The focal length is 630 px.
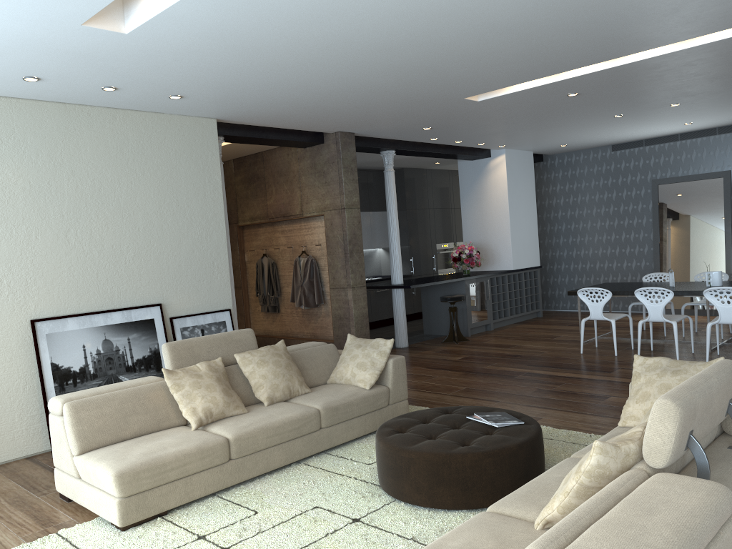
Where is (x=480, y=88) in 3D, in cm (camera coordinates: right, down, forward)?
(112, -182, 621)

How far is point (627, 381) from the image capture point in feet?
20.7

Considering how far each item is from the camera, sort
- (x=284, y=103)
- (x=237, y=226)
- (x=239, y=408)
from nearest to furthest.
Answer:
(x=239, y=408) → (x=284, y=103) → (x=237, y=226)

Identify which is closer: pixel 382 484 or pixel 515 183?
pixel 382 484

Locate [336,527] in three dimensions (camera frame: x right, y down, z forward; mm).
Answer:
(-163, 1389, 3475)

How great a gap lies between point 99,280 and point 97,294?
0.43 feet

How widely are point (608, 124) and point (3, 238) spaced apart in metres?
7.70

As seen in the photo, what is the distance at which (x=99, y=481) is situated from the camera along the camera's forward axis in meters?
3.74

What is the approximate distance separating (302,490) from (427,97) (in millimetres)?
4113

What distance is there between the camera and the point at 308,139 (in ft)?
26.1

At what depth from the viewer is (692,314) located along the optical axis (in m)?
10.4

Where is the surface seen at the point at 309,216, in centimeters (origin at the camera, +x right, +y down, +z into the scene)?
(-76, -77, 849)

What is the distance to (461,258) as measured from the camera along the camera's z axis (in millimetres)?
10287

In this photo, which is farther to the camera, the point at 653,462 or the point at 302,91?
the point at 302,91

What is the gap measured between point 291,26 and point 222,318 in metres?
3.43

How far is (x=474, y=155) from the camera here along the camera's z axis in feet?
34.6

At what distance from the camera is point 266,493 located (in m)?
4.05

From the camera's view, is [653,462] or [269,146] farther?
[269,146]

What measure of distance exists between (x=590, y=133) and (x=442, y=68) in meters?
5.15

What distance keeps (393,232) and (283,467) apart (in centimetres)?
528

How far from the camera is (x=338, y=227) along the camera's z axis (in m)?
8.10

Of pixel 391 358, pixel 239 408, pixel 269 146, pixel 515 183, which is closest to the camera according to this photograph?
pixel 239 408

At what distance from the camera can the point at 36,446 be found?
17.5 ft
